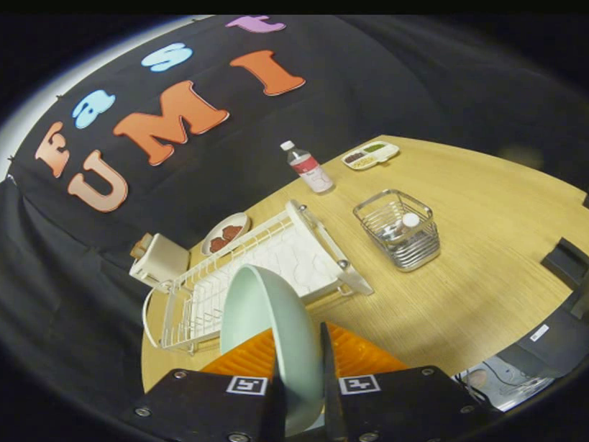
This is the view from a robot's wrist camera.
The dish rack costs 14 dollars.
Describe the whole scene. A gripper with orange fingers holds a pale green bowl-like dish over a light wooden table. On the table are a white dish rack, a wire basket, a bottle, a plate with brownish-red items and a few other things. Behind it hangs a dark curtain with colourful letters on it.
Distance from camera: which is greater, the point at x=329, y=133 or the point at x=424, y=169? the point at x=329, y=133
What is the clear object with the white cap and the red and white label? It is a plastic bottle.
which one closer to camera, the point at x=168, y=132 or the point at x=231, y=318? the point at x=231, y=318
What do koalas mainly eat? Koalas mainly eat eucalyptus leaves.
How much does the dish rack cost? 14 dollars.
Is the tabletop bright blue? No, it's light wood.
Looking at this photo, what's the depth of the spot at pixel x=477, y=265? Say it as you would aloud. twenty-three centimetres
